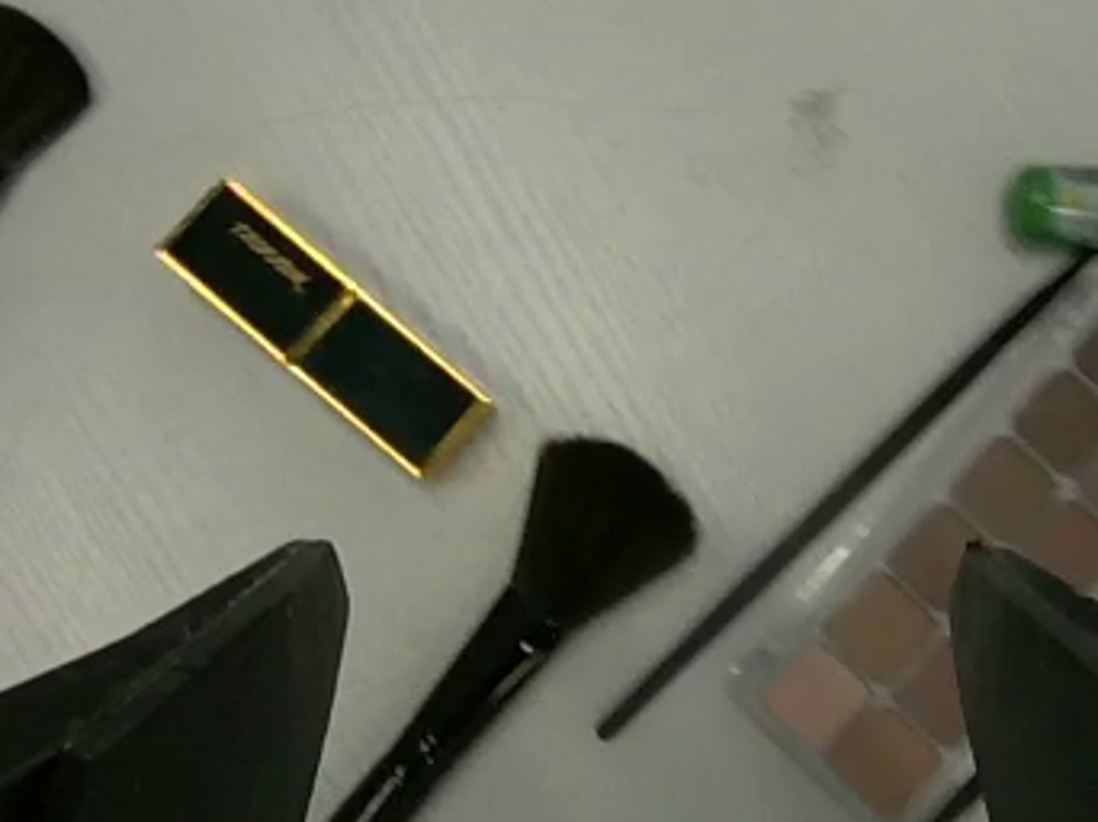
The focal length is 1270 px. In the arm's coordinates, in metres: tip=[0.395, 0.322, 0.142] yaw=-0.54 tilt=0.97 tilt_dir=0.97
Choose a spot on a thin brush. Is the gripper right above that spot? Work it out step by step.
Thin brush: at (749, 592)
Where the gripper would land: (601, 551)
Error right in the picture: about 0.033 m
Error up in the picture: about -0.009 m
Picture right, in the arm's axes = (cos(yaw), sin(yaw)) = (cos(-0.54), sin(-0.54)) = (0.858, -0.514)
Picture up, in the arm's axes = (-sin(yaw), cos(yaw)) = (0.514, 0.858)
Move = error right * picture right + error up * picture up = 0.033 * (0.858, -0.514) + (-0.009) * (0.514, 0.858) = (0.024, -0.025) m
New position = tip + move = (0.395, 0.322) + (0.024, -0.025) = (0.419, 0.297) m
Length of the move = sqrt(0.024^2 + (-0.025)^2) = 0.035 m
Lined up (within 0.02 m)? 0.035 >= 0.02, so no
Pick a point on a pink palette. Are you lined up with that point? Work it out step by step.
Pink palette: at (1006, 483)
Where the gripper would land: (601, 551)
Error right in the picture: about 0.093 m
Error up in the picture: about 0.015 m
Picture right, in the arm's axes = (cos(yaw), sin(yaw)) = (cos(-0.54), sin(-0.54)) = (0.858, -0.514)
Picture up, in the arm's axes = (-sin(yaw), cos(yaw)) = (0.514, 0.858)
Move = error right * picture right + error up * picture up = 0.093 * (0.858, -0.514) + 0.015 * (0.514, 0.858) = (0.088, -0.035) m
New position = tip + move = (0.395, 0.322) + (0.088, -0.035) = (0.483, 0.287) m
Length of the move = sqrt(0.088^2 + (-0.035)^2) = 0.095 m
Lined up (within 0.02 m)? 0.095 >= 0.02, so no
